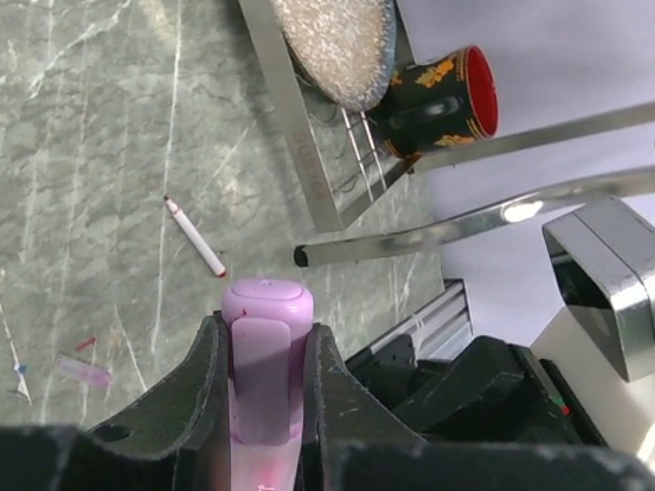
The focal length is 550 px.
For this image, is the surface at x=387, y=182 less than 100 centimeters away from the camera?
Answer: yes
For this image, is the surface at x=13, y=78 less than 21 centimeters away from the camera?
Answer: no
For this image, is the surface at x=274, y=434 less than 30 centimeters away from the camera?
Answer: yes
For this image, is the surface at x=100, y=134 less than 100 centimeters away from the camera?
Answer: yes
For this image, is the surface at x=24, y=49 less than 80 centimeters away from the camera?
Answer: yes
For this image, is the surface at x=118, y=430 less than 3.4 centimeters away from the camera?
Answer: no
